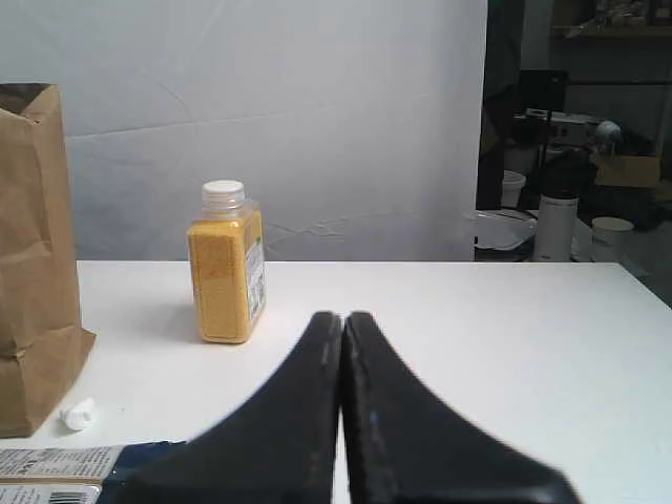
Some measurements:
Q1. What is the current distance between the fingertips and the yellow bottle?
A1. 38.2 cm

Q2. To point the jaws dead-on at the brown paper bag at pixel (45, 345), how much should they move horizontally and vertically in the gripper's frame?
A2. 23.4 cm to the left / 16.3 cm down

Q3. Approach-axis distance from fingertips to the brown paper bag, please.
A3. 26.8 cm

